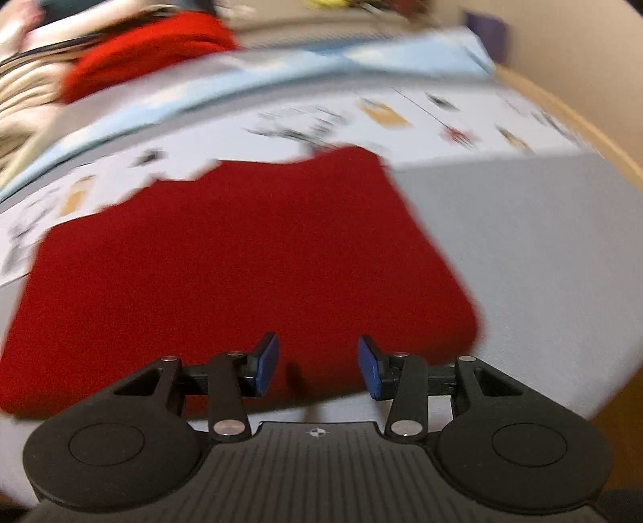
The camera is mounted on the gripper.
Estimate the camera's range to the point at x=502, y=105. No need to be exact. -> 55 cm
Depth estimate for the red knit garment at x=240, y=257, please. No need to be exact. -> 27 cm
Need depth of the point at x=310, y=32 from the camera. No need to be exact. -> 105 cm
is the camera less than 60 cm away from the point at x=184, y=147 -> yes
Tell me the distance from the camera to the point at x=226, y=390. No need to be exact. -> 7 cm
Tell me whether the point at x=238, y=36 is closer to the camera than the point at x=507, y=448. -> no
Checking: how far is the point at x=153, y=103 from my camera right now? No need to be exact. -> 63 cm
